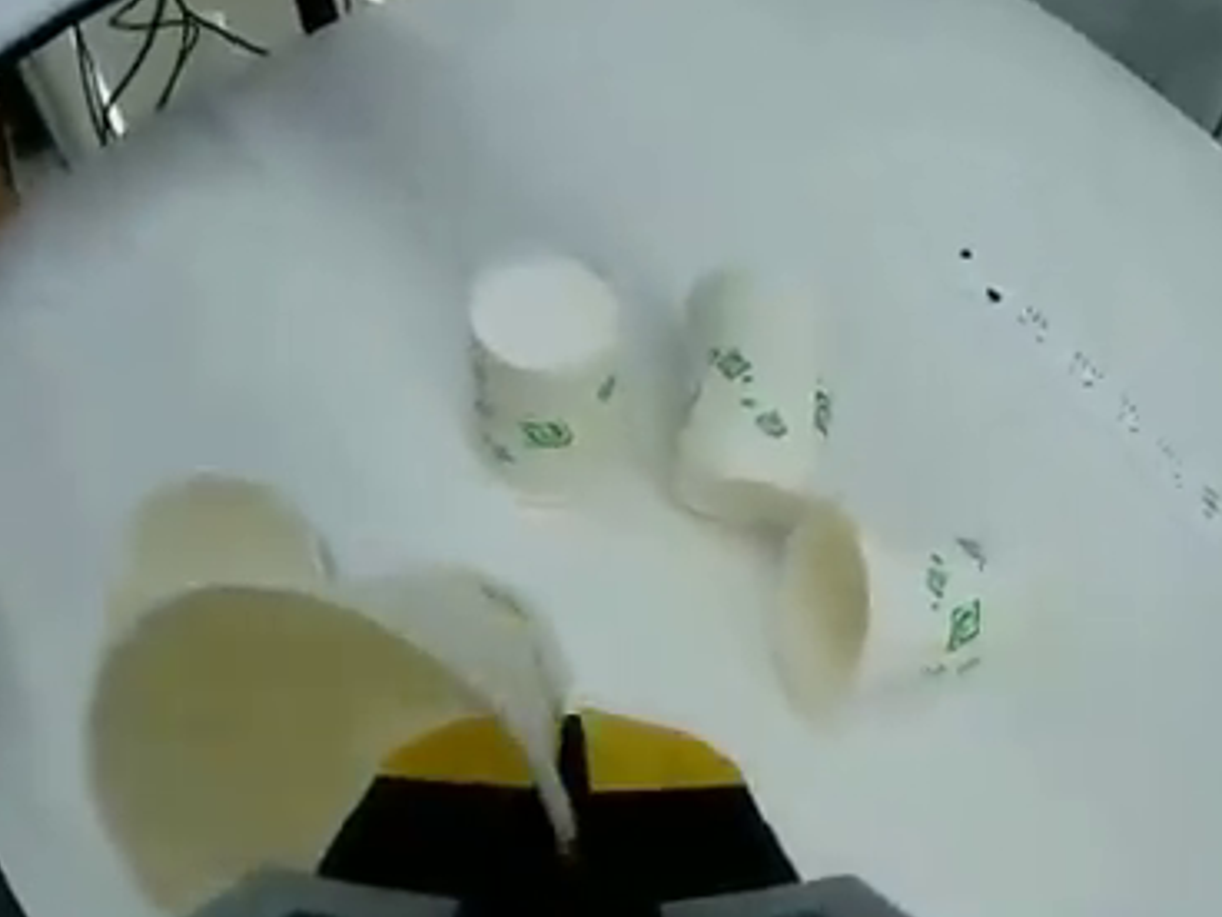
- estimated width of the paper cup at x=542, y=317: 4.9 centimeters
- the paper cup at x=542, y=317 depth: 23.5 centimeters
